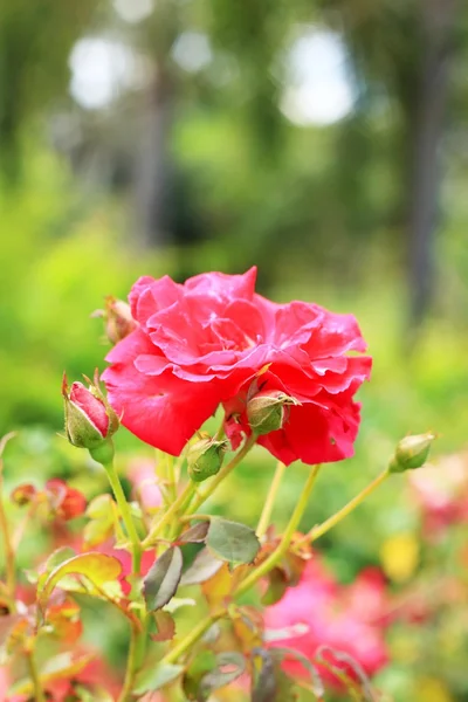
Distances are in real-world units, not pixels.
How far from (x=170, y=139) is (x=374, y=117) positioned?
3.01 m

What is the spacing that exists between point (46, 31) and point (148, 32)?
1779 millimetres

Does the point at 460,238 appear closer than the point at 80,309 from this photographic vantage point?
No

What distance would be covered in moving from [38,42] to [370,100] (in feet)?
6.19

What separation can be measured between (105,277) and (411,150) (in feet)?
11.4

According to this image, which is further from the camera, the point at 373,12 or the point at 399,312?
the point at 399,312

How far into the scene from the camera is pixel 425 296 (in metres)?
4.39

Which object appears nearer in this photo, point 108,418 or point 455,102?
point 108,418

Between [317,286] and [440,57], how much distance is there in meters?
4.67

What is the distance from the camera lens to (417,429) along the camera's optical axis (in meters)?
1.27

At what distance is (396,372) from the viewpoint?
224 centimetres

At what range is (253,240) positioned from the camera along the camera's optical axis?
7594 millimetres

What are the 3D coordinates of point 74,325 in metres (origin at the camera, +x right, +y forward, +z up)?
(-0.28, 1.37, 0.04)

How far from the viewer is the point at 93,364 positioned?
122cm

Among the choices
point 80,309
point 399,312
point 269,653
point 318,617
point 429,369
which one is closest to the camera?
point 269,653

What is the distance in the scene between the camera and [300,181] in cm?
666

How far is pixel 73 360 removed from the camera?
1232mm

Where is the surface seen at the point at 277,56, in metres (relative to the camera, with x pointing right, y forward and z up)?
(0.21, 3.81, 1.43)

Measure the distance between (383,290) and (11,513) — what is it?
8.90 metres

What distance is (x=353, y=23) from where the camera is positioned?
13.2 ft

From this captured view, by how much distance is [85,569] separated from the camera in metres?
0.31

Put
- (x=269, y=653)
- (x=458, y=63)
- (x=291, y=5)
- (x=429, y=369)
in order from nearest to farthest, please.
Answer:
(x=269, y=653) < (x=429, y=369) < (x=291, y=5) < (x=458, y=63)

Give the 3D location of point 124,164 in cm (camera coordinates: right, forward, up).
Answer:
(-141, 1012, 241)
